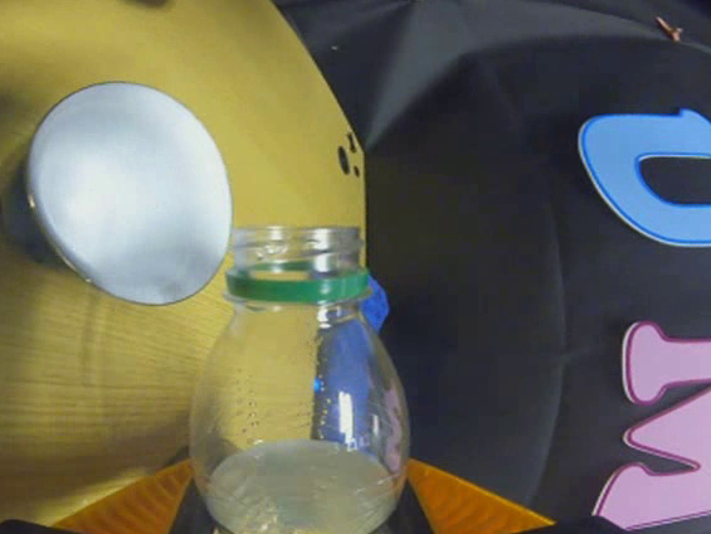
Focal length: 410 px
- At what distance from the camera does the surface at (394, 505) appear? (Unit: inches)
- 4.1 inches
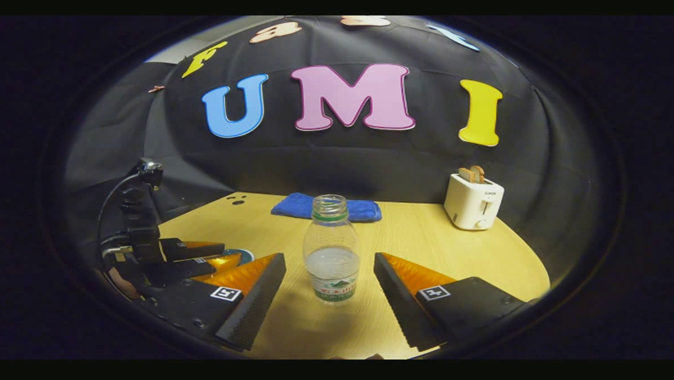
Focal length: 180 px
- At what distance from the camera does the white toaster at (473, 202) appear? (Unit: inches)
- 16.9 inches
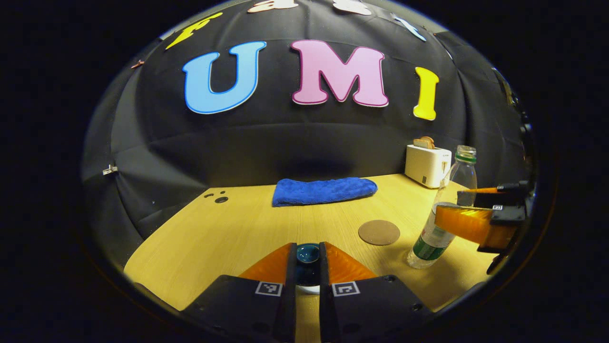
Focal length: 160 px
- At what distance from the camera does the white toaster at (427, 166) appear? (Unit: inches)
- 17.3 inches
